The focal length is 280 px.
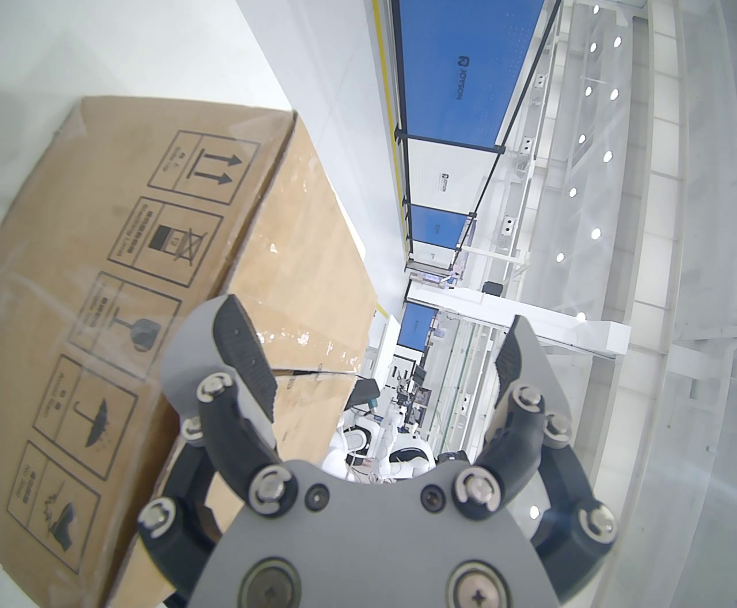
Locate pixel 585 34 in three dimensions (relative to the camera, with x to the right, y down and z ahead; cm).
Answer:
(432.1, -558.0, 499.7)

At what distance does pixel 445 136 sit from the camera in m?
2.756

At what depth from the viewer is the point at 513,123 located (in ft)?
7.954

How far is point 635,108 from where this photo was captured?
4288 mm

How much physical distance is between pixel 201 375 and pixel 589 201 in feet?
22.089

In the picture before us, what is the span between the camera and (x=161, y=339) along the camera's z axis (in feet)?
0.332

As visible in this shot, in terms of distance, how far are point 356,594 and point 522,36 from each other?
266.5 centimetres

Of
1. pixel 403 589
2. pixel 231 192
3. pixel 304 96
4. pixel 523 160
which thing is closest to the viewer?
pixel 403 589

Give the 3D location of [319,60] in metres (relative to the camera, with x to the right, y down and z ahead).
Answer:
(-0.296, -1.270, 1.375)

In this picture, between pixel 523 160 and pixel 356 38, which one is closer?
pixel 356 38

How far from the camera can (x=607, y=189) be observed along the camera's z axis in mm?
4652

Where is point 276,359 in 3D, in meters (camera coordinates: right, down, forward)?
(-0.057, 0.032, 0.157)

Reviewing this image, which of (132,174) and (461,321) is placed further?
(461,321)

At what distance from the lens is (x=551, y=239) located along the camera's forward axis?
228.58 inches

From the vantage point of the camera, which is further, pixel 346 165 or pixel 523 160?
pixel 523 160

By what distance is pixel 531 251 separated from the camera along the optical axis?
5924 mm

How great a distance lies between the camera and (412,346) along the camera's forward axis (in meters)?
7.050

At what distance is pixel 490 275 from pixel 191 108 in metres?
6.829

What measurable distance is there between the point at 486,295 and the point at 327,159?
5.144 metres

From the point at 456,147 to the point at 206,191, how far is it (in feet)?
10.868

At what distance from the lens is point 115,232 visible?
0.117m

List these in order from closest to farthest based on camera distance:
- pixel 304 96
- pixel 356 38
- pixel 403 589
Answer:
pixel 403 589 < pixel 304 96 < pixel 356 38

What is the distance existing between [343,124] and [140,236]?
2.085 meters
